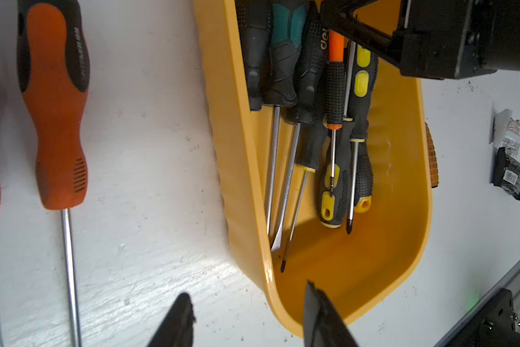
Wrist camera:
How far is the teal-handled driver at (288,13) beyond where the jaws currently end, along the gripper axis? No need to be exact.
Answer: 16 cm.
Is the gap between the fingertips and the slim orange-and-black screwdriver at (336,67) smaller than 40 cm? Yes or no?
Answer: Yes.
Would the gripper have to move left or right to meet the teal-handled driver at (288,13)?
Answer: Right.
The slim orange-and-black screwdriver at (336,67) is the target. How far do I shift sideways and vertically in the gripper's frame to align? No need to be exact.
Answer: 6 cm right / 2 cm up.
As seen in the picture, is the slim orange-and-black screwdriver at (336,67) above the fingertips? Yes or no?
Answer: Yes.
